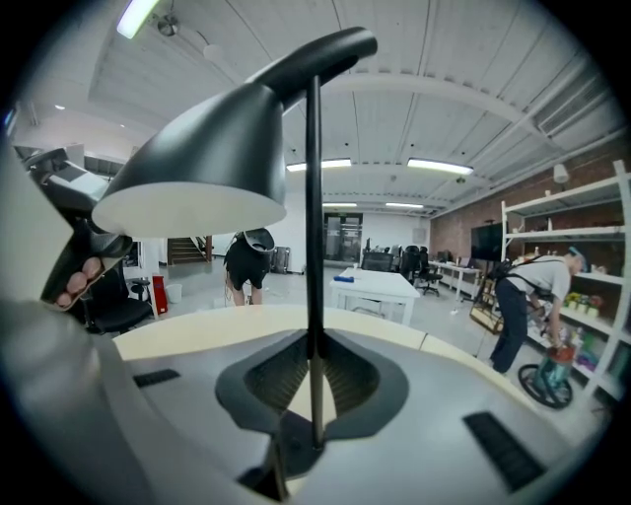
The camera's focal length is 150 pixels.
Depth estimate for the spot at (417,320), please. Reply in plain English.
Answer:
The spot at (417,320) sits 2.00 m from the camera.
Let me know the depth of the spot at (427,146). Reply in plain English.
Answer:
The spot at (427,146) lies at roughly 1.86 m from the camera.
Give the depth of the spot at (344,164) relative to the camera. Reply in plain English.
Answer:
The distance from the camera to the spot at (344,164) comes out to 2.28 m.
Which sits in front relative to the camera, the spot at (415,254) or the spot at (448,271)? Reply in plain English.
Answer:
Comparing the spot at (415,254) and the spot at (448,271), the smaller distance from the camera belongs to the spot at (415,254).
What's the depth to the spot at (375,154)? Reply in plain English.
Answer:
The depth of the spot at (375,154) is 2.45 m.
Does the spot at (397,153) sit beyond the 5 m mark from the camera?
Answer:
No
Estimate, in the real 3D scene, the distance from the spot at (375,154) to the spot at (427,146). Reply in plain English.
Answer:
The segment joining the spot at (375,154) and the spot at (427,146) has a length of 0.98 m.
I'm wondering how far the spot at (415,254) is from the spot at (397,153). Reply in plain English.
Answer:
Measured in 3D, the distance from the spot at (397,153) to the spot at (415,254) is 1.96 m.
